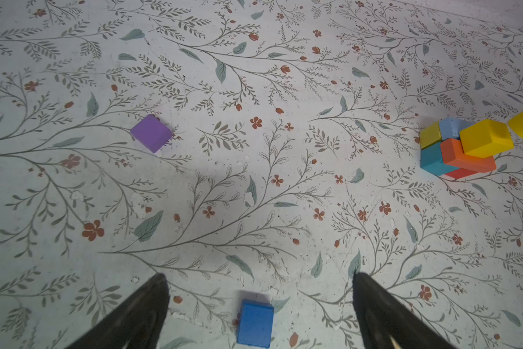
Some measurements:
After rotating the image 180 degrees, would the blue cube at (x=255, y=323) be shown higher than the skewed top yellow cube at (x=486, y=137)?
Yes
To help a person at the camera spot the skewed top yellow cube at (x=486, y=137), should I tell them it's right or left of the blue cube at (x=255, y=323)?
Right
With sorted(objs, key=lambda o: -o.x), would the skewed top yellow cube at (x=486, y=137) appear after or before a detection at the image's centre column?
Before
